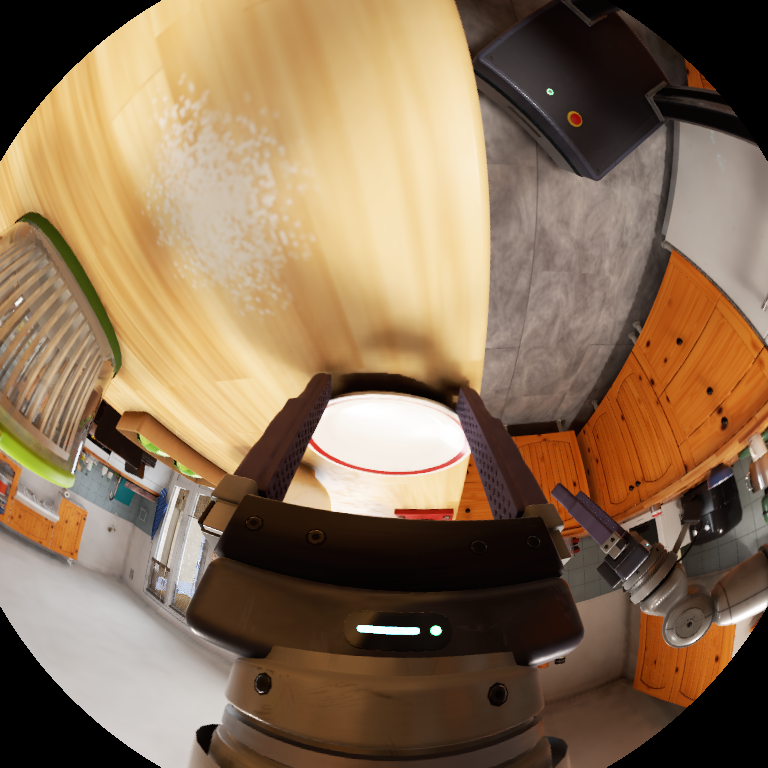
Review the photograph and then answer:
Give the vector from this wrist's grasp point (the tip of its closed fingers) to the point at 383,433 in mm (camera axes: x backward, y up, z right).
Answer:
(-54, -36, -7)

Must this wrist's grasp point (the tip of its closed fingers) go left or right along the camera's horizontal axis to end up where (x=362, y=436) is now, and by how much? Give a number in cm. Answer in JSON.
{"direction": "left", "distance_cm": 2.6}

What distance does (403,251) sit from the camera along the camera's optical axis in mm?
106

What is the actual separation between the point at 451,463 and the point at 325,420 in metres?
0.117

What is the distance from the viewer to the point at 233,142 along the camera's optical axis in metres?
0.065

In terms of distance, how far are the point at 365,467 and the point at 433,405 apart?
13.1 cm

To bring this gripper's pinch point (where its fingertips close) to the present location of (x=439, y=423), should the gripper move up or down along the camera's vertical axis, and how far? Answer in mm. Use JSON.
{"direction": "down", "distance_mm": 25}

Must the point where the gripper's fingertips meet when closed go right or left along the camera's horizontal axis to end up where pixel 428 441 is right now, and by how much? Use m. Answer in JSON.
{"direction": "right", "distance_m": 0.032}

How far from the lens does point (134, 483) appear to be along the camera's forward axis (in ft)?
7.035

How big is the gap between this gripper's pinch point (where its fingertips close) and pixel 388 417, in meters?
0.039

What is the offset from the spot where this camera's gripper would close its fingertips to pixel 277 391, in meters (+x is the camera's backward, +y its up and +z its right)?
(-0.029, 0.000, -0.090)

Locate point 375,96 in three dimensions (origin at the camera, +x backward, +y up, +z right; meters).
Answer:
(-0.055, 0.101, -0.003)

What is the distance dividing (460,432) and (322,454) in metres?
0.125

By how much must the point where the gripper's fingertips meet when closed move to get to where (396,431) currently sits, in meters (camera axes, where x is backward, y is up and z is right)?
(-0.049, -0.034, 0.003)

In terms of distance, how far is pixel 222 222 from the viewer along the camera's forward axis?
94 mm

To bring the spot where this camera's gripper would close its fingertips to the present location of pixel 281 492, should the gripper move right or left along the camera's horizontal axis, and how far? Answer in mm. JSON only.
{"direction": "left", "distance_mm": 44}

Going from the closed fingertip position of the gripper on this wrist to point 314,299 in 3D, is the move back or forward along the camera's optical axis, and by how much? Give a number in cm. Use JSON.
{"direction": "back", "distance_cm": 3.8}

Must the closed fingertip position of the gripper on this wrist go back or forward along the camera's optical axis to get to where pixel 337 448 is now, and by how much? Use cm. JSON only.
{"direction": "forward", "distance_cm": 7.1}

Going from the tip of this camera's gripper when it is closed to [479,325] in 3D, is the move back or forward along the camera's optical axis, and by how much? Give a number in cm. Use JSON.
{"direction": "back", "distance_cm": 3.5}

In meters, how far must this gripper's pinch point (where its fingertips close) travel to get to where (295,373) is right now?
0.070
